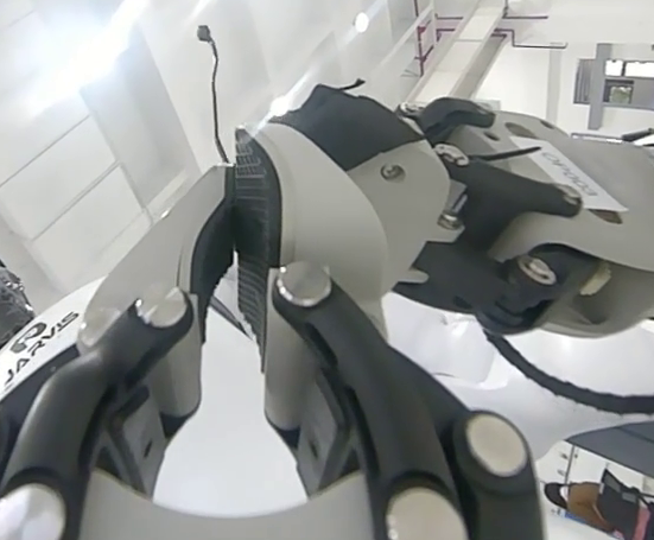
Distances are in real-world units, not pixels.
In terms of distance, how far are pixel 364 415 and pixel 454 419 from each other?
0.013m

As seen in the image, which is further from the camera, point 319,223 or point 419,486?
point 319,223

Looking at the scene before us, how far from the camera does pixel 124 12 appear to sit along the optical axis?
409.9 centimetres

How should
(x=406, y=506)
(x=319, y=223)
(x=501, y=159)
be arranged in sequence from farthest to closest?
(x=501, y=159), (x=319, y=223), (x=406, y=506)

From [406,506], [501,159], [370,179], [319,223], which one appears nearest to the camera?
[406,506]

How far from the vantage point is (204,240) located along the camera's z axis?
0.104m

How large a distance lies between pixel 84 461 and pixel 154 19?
5091 millimetres

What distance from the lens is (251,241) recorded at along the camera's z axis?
4.38 inches

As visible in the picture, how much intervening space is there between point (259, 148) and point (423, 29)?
8222 mm

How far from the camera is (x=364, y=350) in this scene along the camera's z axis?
0.270 ft

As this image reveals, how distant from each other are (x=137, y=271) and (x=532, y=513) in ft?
0.222

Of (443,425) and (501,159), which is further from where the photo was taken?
(501,159)

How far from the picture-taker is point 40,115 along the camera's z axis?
376.0 cm

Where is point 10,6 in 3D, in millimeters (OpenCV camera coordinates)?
(-2294, -1887, 3195)

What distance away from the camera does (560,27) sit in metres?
6.761

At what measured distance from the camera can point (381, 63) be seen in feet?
23.655

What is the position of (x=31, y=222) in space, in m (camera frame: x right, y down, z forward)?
(-2.607, -0.404, 4.297)

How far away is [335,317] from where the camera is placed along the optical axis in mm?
87

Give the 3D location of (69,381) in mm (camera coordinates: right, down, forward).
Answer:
(-36, 15, 74)

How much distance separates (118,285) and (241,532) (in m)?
0.048

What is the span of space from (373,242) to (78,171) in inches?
195.14

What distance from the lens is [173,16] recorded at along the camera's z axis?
4.458 meters

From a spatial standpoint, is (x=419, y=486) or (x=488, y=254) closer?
(x=419, y=486)
